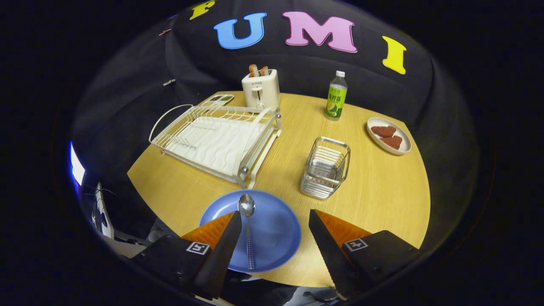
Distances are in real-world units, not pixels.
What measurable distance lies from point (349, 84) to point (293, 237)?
74.1 cm

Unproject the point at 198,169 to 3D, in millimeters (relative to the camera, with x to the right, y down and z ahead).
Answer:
(-212, 35, 339)

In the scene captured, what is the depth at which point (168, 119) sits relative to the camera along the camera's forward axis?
776 millimetres

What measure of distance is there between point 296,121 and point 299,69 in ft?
1.243

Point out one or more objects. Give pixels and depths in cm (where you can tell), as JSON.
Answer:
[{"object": "metal spoon", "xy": [247, 230], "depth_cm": 21.8}, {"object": "wooden table", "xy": [382, 191], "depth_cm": 24.4}, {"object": "small white plate", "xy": [389, 135], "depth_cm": 35.8}, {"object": "blue plate", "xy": [272, 233], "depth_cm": 21.6}, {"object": "white dish rack", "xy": [216, 138], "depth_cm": 41.0}, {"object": "metal wire basket", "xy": [326, 167]}]

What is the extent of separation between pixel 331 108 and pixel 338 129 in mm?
91

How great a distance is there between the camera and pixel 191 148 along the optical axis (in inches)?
15.45

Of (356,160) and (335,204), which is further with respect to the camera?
(356,160)

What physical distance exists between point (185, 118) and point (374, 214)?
31.36 inches

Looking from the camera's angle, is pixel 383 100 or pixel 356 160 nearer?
pixel 356 160

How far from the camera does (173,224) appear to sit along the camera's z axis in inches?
8.96

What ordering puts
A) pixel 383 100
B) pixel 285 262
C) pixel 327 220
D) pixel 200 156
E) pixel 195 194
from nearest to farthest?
1. pixel 327 220
2. pixel 285 262
3. pixel 195 194
4. pixel 200 156
5. pixel 383 100

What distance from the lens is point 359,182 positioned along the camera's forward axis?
0.271 meters

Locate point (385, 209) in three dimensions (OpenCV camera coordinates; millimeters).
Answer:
(237, 127, 213)

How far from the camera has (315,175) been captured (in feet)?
0.687

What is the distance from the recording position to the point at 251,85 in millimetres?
404

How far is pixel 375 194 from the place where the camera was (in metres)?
0.243

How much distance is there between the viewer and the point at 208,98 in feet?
2.352
